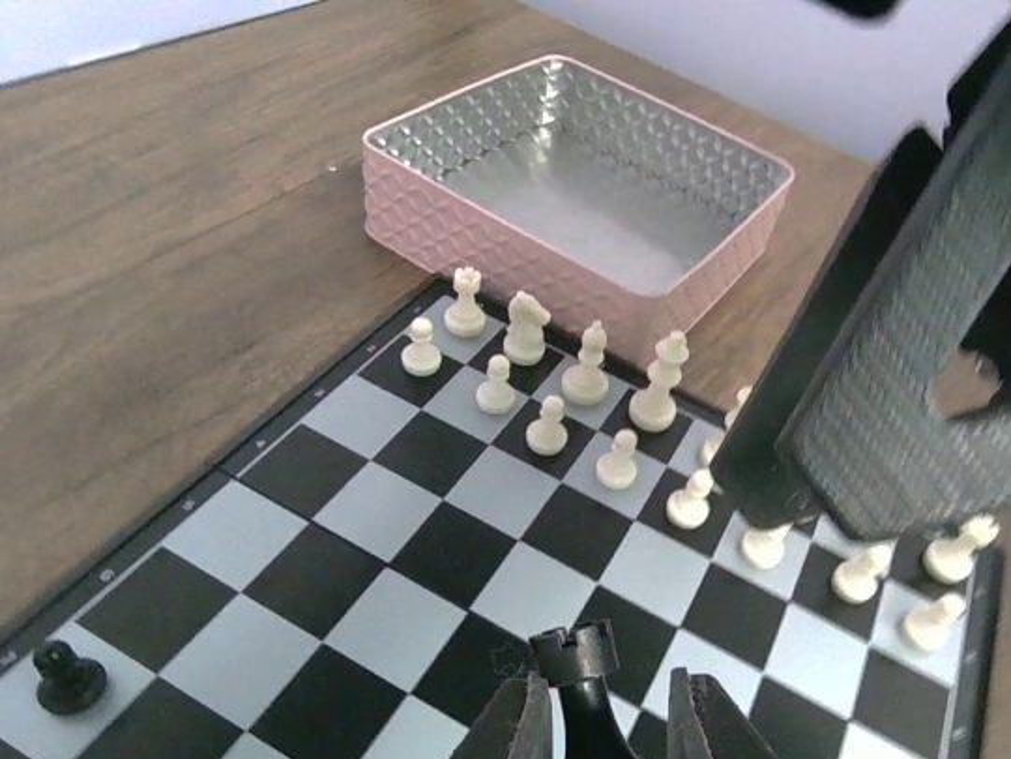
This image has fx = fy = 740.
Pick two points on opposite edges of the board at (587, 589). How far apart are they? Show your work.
Actual size ≈ 32.6 cm
Edges: (64, 589), (996, 589)
Apparent size = 996 − 64 = 932 px
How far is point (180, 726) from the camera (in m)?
0.199
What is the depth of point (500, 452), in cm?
28.2
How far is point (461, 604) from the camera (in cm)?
23.8
